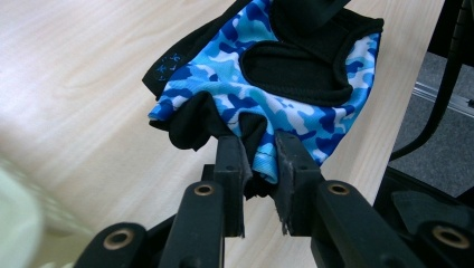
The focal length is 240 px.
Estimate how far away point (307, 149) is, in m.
0.10
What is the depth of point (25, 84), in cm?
21.0
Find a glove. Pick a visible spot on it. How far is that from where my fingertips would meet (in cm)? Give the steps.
Where the fingertips would meet: pixel (257, 150), depth ≈ 11.4 cm
Glove: pixel (252, 78), depth ≈ 9.7 cm
Ahead = object depth - fingertip depth = 9.7 - 11.4 = -1.7 cm
Right of the fingertips ≈ -0.4 cm
Down from the fingertips ≈ -3.0 cm
Total distance = sqrt(ahead^2 + right^2 + down^2) = sqrt((-1.7)^2 + (-0.4)^2 + (-3.0)^2) = 3.5 cm
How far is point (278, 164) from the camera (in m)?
0.09
